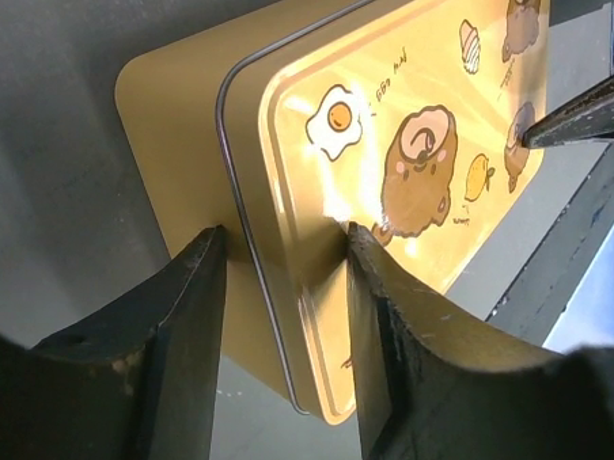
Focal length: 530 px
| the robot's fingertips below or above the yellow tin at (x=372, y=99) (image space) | below |
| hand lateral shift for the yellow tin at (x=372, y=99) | 23 mm right |
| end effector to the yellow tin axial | 24 mm |
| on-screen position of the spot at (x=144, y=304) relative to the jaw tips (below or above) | below |
